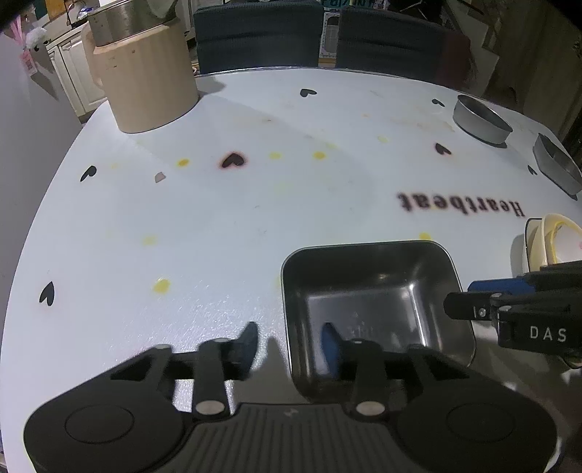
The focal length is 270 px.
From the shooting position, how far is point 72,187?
0.909 feet

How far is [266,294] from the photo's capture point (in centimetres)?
21.9

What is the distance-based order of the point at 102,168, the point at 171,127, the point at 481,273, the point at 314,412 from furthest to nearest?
the point at 171,127 → the point at 102,168 → the point at 481,273 → the point at 314,412

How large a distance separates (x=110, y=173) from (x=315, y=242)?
0.280 meters

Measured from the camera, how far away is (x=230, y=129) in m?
0.314

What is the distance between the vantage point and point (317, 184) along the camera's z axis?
273 millimetres

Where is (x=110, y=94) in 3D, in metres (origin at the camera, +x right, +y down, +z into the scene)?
(-0.253, -0.239, 0.258)

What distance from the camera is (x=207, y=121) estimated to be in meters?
0.324

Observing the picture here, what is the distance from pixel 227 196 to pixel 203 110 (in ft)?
0.621

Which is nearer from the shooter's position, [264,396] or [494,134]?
[264,396]

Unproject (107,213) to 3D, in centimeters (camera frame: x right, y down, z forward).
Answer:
(-21.0, -6.0, 25.5)

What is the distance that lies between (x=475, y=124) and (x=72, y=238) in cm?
59.4

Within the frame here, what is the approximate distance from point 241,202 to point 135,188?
0.136 metres

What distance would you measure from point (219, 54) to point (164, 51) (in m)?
0.535

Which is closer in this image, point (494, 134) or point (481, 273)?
point (481, 273)

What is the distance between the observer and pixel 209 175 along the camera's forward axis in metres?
0.276

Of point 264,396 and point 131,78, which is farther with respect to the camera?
point 131,78

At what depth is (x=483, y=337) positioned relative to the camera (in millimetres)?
203

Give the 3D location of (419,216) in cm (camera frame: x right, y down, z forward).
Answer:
(13.4, -5.1, 26.0)

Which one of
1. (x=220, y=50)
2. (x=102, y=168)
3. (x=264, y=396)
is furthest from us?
(x=220, y=50)

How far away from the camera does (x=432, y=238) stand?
24.9cm

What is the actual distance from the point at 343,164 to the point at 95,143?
0.381 metres

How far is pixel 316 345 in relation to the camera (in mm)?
194
